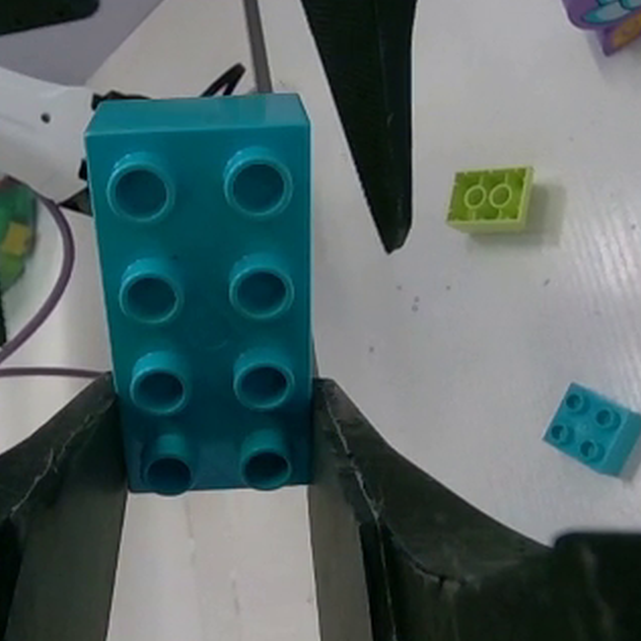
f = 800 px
- What is the longest dimension of the cyan lego seen at (199, 183)?
(A) 13.7 cm
(B) 6.3 cm
- (B)
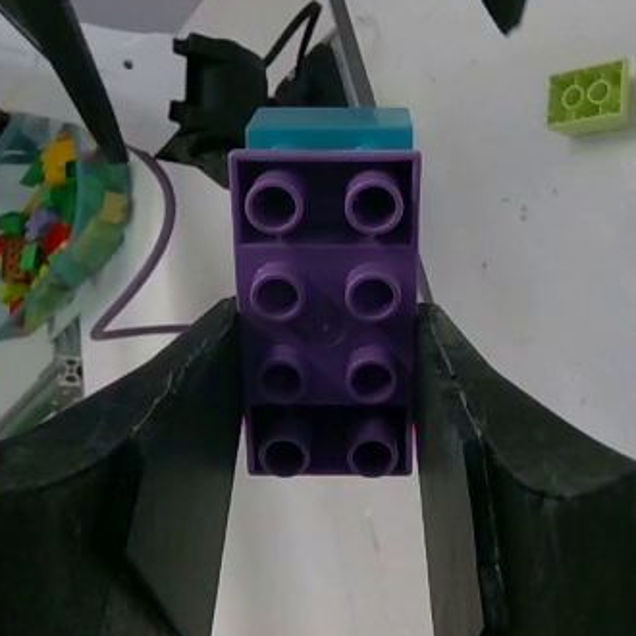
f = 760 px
- What is the longest dimension of the purple brick seen at (328, 224)?
(A) 8.5 cm
(B) 6.0 cm
- (B)
